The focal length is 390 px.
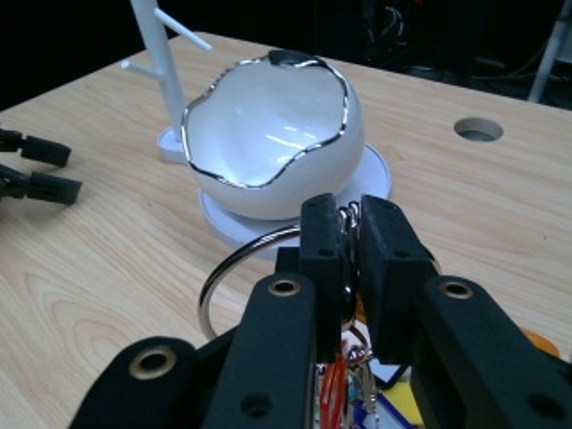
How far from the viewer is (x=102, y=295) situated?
0.296m

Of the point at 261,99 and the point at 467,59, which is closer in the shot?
the point at 261,99

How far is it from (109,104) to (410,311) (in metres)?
0.546

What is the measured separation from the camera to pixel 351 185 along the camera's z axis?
0.334m

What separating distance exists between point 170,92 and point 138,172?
0.088 metres

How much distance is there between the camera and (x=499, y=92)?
167.1cm

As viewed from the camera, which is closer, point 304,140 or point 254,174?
point 254,174

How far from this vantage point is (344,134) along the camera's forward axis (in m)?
0.253

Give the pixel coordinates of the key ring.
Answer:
(236, 269)

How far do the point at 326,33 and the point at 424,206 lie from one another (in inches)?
53.81

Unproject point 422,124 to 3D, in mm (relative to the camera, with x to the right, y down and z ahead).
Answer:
(150, -99, 415)

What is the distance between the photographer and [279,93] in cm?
33.5

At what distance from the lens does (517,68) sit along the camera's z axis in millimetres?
1754

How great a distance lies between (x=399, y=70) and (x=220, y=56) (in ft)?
4.840

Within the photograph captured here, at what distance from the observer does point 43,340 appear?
0.275 meters

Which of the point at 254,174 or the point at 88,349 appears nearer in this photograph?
the point at 88,349

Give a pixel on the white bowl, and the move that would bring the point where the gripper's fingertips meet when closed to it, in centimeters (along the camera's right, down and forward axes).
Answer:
(272, 152), offset (-2.8, -5.9, 22.4)

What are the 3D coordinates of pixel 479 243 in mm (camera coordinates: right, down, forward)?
(148, 23, 286)

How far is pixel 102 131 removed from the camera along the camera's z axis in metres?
0.478
